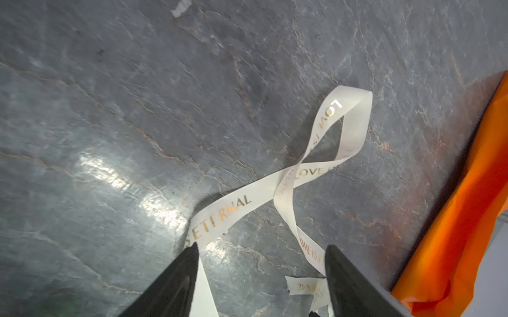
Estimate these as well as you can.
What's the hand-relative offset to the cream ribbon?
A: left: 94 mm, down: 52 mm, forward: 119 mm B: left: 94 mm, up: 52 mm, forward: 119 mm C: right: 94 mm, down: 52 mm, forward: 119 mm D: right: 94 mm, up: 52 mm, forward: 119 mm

D

